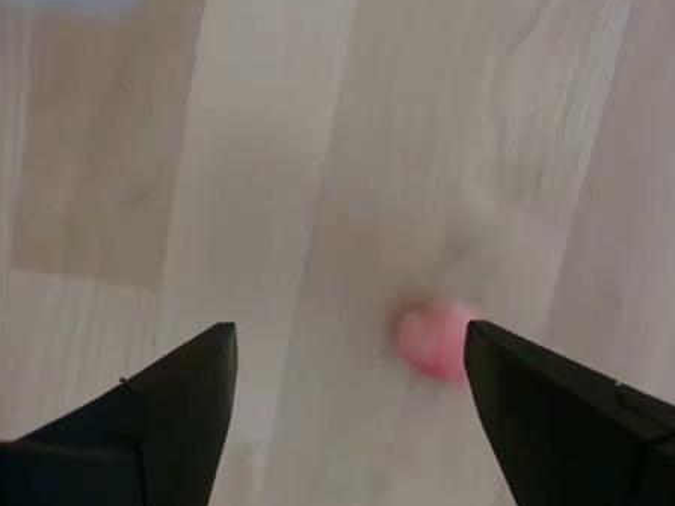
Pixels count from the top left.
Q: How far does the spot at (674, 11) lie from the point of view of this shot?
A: About 17.9 cm
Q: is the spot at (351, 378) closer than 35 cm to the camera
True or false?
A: True
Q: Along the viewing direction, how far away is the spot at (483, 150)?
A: About 17.4 cm
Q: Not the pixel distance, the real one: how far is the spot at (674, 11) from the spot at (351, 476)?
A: About 20.4 cm
